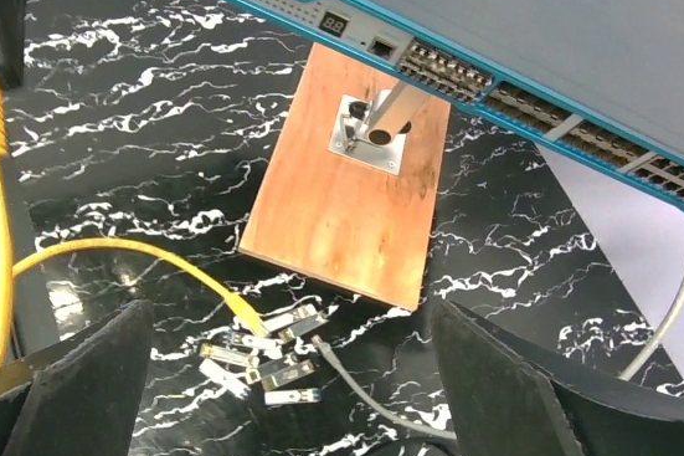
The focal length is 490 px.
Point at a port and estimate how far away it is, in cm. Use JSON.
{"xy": [430, 65], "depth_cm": 31.2}
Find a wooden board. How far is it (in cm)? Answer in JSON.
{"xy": [344, 223], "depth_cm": 59.8}
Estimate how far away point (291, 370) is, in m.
0.518
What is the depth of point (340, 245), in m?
0.586
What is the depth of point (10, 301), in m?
0.136
